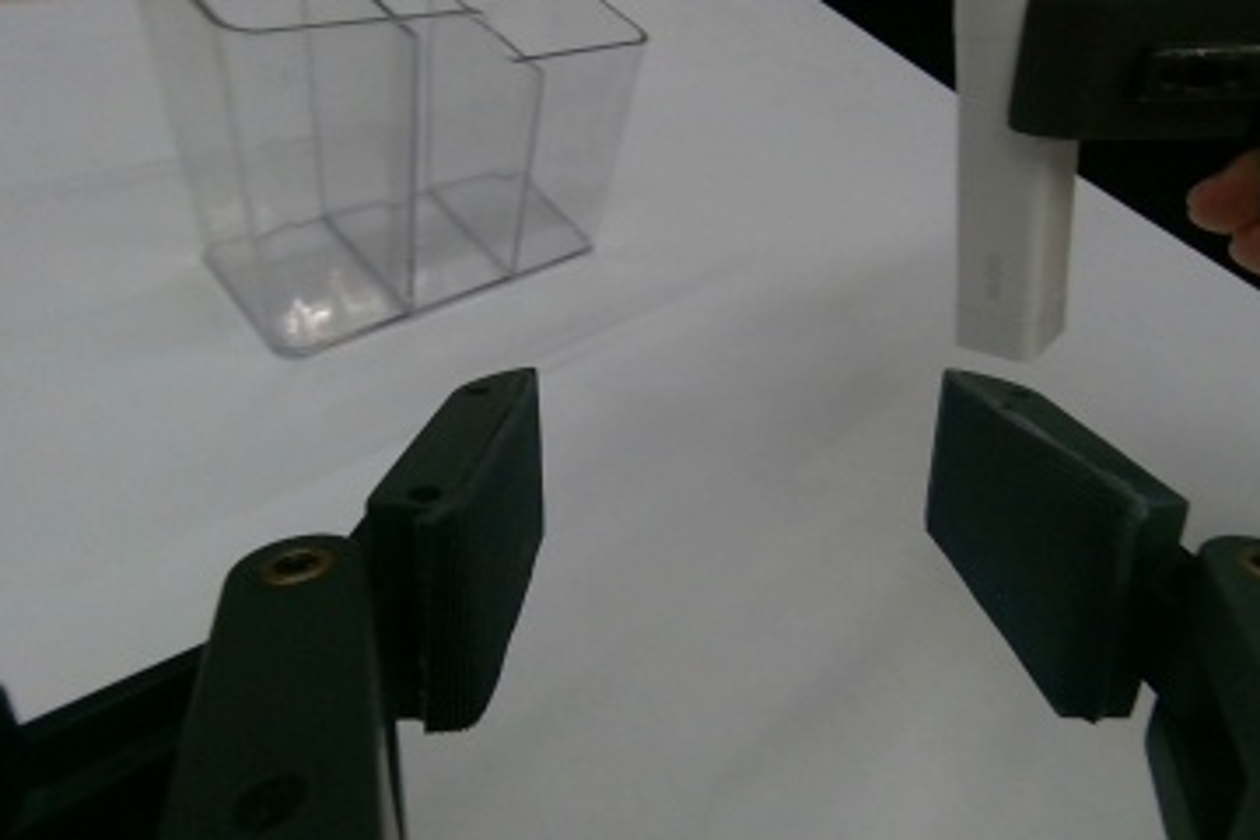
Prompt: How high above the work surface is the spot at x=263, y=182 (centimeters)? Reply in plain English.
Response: Its height is 6.5 cm.

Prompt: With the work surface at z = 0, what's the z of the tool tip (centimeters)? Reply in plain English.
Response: The drop is 10.8 cm.

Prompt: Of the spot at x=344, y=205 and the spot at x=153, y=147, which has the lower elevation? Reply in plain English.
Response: It's the spot at x=153, y=147.

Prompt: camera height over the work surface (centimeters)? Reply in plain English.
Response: It's 19.4 cm up.

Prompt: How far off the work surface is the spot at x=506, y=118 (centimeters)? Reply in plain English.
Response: Its height is 7.0 cm.

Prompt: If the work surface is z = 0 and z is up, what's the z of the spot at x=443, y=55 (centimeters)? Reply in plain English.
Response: Its height is 9.3 cm.

